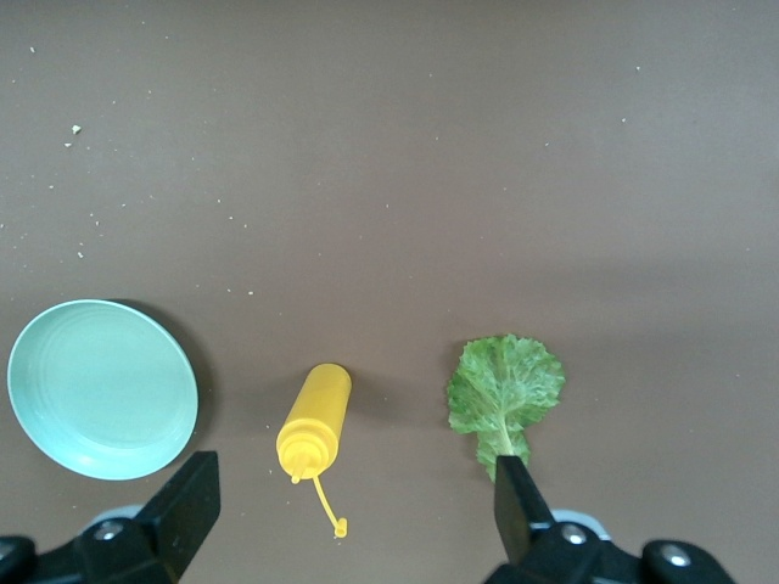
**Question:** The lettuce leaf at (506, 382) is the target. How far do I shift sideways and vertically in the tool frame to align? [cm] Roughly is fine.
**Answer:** Right: 13 cm, then down: 6 cm.

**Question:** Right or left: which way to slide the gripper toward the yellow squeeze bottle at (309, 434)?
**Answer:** Left.

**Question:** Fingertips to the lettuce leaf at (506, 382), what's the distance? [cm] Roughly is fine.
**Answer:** 33 cm.

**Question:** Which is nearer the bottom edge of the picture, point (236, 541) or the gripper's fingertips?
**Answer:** Point (236, 541).

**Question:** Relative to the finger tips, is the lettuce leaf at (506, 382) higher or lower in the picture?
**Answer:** Higher.

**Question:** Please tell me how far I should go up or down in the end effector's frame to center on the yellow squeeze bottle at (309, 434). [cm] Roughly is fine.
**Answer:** Down: 7 cm.

